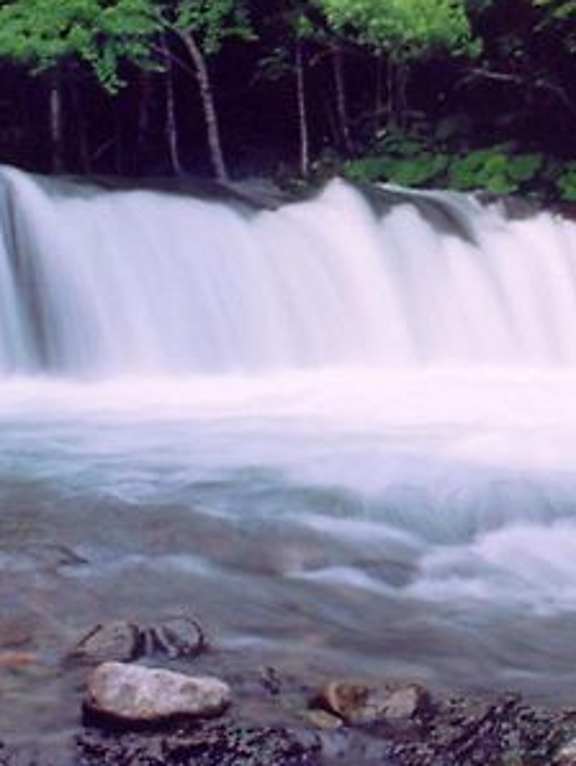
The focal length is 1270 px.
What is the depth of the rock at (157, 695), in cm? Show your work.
Edges: (83, 692), (232, 701)
Actual size ~ 38.0 cm
Apparent size = sqrt((232 - 83)**2 + (701 - 692)**2) = 149 px
Depth = focal length * actual size / apparent size = 1270 * 38.0 / 149 = 323.9 cm
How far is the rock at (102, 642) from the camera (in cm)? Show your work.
Edges: (69, 649), (145, 643)
Actual size ~ 22.9 cm
Apparent size = sqrt((145 - 69)**2 + (649 - 643)**2) = 76 px
Depth = focal length * actual size / apparent size = 1270 * 22.9 / 76 = 382.7 cm
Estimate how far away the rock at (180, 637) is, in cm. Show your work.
Edges: (144, 637), (206, 637)
Actual size ~ 19.1 cm
Apparent size = 206 - 144 = 62 px
Depth = focal length * actual size / apparent size = 1270 * 19.1 / 62 = 391.2 cm
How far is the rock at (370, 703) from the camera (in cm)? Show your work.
Edges: (312, 700), (429, 706)
Actual size ~ 31.7 cm
Apparent size = sqrt((429 - 312)**2 + (706 - 700)**2) = 117 px
Depth = focal length * actual size / apparent size = 1270 * 31.7 / 117 = 344.1 cm
